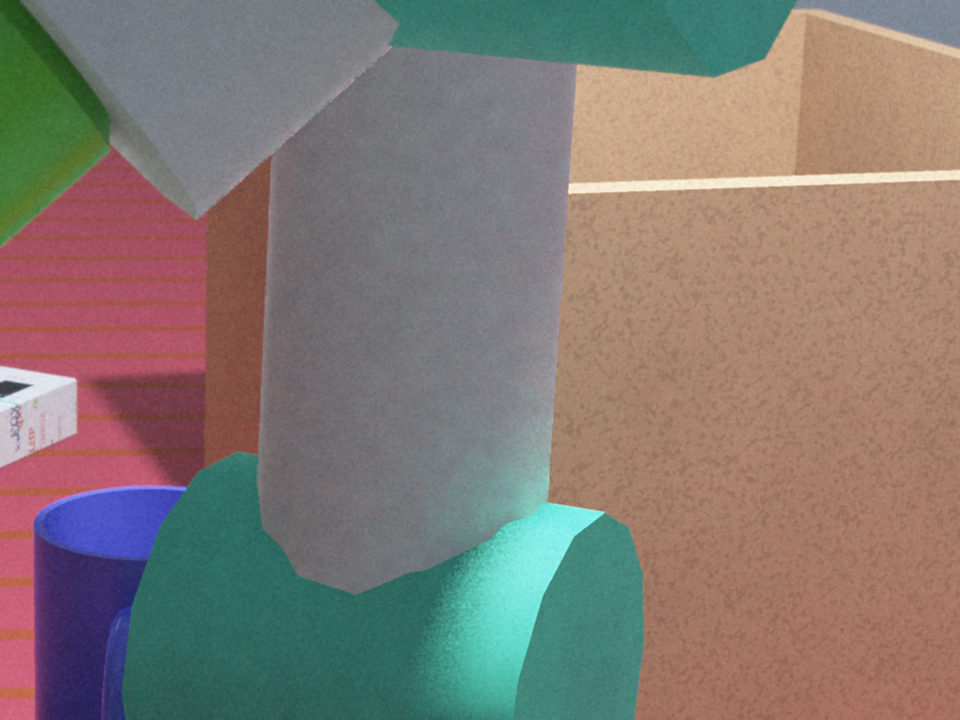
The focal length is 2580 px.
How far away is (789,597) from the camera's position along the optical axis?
83.8 centimetres

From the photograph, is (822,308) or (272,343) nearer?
(272,343)

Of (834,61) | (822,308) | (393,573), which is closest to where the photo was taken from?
(393,573)

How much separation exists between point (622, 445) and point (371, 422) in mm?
168

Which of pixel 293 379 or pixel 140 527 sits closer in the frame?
pixel 293 379

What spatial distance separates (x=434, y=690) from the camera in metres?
0.646

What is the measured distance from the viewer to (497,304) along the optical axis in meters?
0.651

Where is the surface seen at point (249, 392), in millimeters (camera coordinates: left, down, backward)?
(99, 14, -1103)

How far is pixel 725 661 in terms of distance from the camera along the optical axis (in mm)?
836

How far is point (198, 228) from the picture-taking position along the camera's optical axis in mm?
1741

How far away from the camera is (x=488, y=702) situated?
0.640 metres

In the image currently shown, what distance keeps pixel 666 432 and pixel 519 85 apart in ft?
0.641

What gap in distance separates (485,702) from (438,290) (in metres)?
0.103

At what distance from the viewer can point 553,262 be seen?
0.668 meters

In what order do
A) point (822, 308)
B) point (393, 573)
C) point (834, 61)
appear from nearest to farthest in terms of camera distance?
1. point (393, 573)
2. point (822, 308)
3. point (834, 61)

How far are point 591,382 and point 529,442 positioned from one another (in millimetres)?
126

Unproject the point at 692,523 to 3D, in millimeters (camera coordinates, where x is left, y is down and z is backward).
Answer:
(-68, 52, -819)

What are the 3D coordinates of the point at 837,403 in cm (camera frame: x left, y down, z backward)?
(-11.5, 1.4, -82.6)

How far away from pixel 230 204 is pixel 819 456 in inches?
14.68

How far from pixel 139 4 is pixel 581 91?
87.9 cm

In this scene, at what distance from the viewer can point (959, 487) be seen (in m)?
0.850

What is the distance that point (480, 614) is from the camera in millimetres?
648
